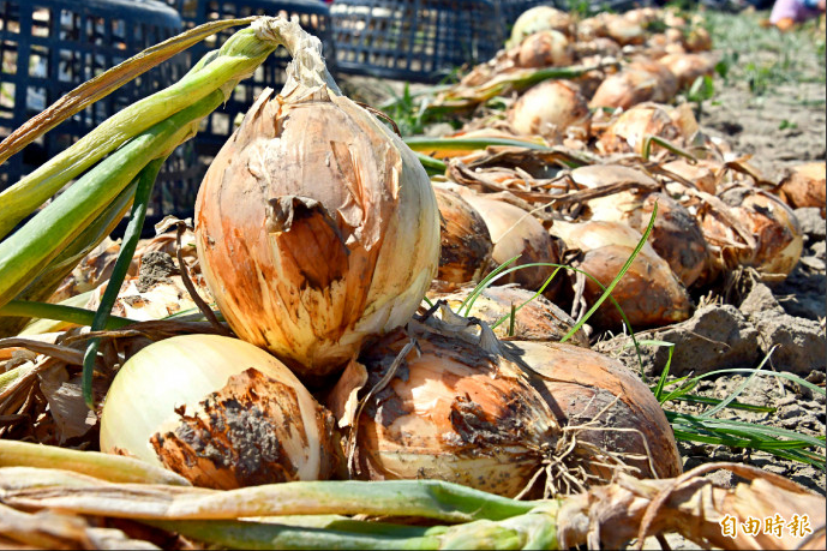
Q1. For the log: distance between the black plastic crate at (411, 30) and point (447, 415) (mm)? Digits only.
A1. 2567

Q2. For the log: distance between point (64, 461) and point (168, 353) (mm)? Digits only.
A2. 164

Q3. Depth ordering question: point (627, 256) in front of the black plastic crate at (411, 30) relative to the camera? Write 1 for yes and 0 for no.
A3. 1

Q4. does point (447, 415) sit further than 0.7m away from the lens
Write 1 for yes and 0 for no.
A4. 1

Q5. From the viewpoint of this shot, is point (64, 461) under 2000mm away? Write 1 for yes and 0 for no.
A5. 1

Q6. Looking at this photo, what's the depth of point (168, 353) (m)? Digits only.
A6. 1.500

